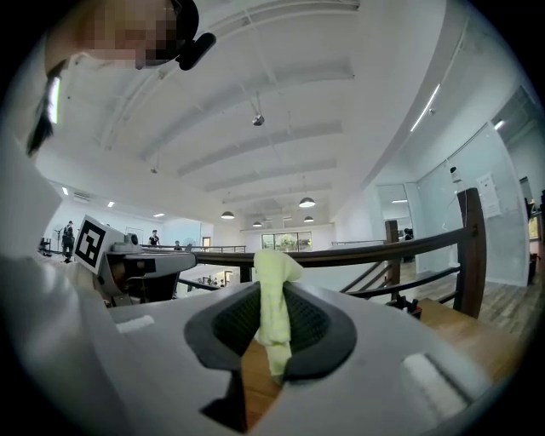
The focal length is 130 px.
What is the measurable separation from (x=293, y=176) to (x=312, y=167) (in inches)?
34.43

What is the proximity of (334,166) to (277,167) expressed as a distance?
2.143m

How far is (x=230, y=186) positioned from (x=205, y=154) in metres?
1.947

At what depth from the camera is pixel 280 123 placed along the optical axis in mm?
2839

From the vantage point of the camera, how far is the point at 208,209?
6286 mm

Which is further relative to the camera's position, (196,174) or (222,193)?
(222,193)

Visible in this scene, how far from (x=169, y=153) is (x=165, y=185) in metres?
1.849

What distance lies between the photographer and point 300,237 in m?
6.841

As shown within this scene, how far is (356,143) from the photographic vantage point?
2.300 meters

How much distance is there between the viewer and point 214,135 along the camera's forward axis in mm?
3043

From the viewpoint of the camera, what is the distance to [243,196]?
650.7 cm

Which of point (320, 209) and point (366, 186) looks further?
point (320, 209)

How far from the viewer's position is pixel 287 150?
150.42 inches

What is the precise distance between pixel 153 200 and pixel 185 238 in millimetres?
2463

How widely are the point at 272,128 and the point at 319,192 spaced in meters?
4.045

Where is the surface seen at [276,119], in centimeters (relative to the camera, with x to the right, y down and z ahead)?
(11.5, -244.5, 272.2)

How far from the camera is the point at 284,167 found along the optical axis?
473.3 centimetres

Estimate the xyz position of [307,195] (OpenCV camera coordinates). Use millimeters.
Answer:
(1837, -1203, 6384)

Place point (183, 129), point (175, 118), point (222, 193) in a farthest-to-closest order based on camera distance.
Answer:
point (222, 193), point (183, 129), point (175, 118)

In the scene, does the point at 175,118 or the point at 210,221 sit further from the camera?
the point at 210,221

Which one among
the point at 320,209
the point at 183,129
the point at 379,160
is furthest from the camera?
the point at 320,209

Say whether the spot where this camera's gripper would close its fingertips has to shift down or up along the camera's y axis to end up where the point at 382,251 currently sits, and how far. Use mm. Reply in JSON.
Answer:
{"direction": "down", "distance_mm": 113}

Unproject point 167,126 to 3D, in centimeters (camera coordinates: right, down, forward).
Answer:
(-264.1, -234.9, 232.1)

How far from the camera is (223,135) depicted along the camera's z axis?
10.163 feet

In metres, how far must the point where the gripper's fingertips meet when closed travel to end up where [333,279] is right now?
2.409

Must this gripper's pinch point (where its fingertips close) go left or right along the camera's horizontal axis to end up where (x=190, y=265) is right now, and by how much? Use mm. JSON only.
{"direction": "left", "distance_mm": 116}

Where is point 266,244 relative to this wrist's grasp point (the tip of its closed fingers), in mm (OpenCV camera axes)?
(-303, 1384, 7010)
